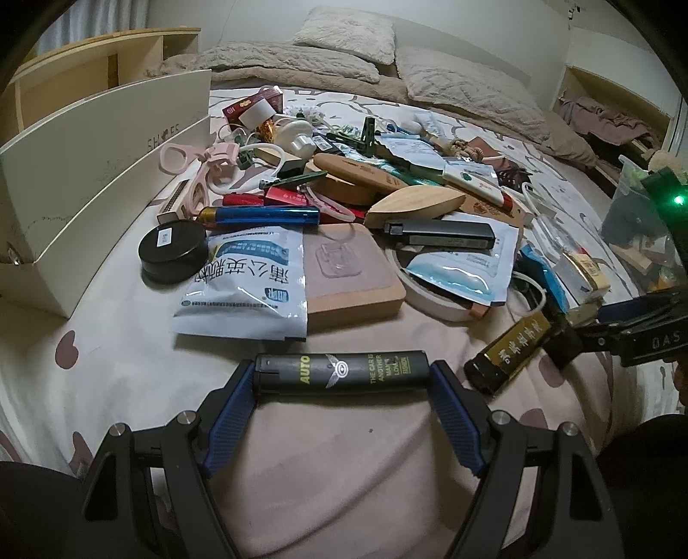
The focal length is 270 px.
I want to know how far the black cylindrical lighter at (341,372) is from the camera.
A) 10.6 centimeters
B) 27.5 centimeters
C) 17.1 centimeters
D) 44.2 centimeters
A)
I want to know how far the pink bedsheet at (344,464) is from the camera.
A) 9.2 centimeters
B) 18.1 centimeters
A)
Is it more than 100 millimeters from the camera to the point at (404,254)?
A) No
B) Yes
B)
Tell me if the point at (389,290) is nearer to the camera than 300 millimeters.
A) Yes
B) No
A)
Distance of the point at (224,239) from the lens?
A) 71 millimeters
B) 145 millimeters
B)
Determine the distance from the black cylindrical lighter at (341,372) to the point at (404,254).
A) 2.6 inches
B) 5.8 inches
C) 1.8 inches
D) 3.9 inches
D)
